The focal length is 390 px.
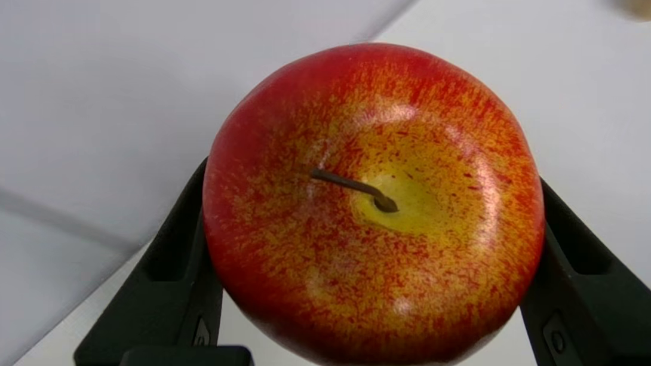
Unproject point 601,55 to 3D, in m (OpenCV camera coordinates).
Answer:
(0.206, -0.095, 0.278)

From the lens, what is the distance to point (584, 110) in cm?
26.4

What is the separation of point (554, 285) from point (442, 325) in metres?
0.029

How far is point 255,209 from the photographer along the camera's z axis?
75 millimetres

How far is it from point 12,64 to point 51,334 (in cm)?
26.8

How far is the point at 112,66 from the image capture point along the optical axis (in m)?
0.361

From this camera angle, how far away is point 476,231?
70 mm

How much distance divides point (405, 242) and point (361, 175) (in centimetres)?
1.5

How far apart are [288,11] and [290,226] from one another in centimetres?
32.7

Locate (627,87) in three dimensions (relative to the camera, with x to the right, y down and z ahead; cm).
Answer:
(21.3, -6.8, 26.3)

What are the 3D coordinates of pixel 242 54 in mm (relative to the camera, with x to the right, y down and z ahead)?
(-74, -115, 343)

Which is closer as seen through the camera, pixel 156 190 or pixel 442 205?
pixel 442 205

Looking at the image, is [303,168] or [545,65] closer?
[303,168]

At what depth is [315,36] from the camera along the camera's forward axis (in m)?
0.336

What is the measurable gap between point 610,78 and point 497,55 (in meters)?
0.080

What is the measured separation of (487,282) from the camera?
0.069 meters

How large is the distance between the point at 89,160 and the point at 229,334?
19.5 cm

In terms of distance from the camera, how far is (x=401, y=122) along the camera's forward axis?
0.249ft

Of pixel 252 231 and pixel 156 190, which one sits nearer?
pixel 252 231

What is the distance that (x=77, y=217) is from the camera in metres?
0.308

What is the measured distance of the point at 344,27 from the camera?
334 mm
